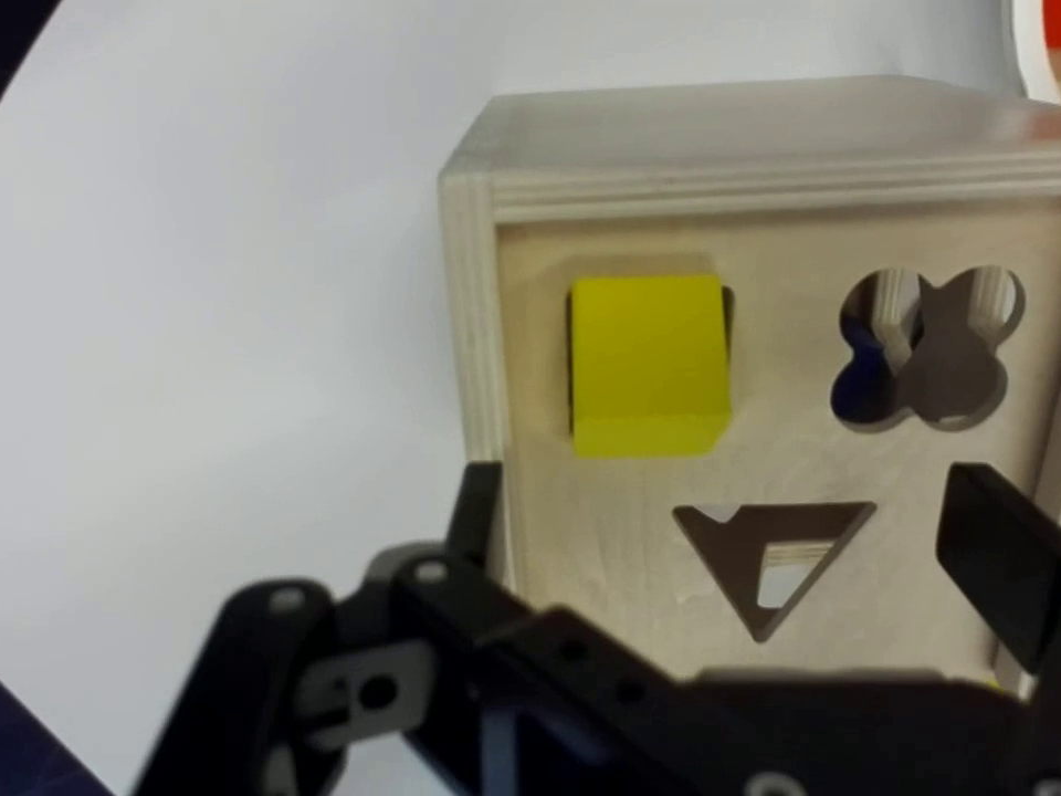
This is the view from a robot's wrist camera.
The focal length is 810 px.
What width must the gripper clear to close on the yellow block near (651, 358), in cm? No need to be exact. Digits only.

3

Out of the yellow block near (651, 358) and the wooden toy box near (606, 574), which is closer in?

yellow block

